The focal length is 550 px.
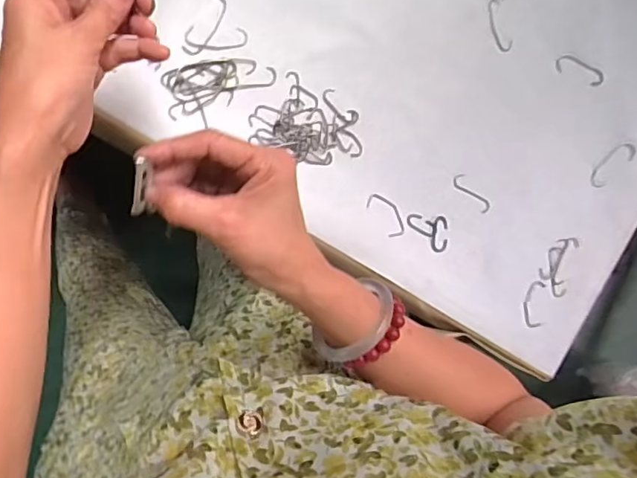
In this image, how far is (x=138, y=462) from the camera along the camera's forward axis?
0.39 metres

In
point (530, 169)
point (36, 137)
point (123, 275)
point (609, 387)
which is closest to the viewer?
point (36, 137)

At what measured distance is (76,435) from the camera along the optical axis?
0.51 meters

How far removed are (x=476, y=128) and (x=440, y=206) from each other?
7.7 cm

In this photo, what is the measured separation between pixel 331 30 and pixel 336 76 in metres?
0.04

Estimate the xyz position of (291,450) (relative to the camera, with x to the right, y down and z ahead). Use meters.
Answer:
(-0.017, 0.130, 0.338)

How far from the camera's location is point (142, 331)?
639 millimetres

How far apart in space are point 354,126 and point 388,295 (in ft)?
0.55

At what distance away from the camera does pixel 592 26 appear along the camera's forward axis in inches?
20.24

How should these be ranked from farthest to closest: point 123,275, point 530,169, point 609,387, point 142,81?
point 609,387 > point 123,275 > point 530,169 > point 142,81

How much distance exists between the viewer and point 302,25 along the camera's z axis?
18.42 inches

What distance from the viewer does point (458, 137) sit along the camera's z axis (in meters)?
0.49

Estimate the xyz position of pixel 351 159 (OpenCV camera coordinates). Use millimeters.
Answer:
(28, -67, 472)

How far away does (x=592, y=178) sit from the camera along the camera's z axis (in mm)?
511

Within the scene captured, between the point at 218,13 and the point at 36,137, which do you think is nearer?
the point at 36,137

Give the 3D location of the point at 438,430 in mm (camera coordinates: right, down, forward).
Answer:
(71, 113, 332)

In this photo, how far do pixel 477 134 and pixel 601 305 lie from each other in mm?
1214

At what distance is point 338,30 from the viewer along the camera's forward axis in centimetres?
47.4

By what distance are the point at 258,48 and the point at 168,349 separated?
28.4cm

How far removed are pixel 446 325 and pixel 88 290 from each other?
0.48 meters

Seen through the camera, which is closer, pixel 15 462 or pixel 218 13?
pixel 15 462

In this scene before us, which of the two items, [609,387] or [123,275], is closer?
[123,275]

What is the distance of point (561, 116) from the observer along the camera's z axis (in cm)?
50.9
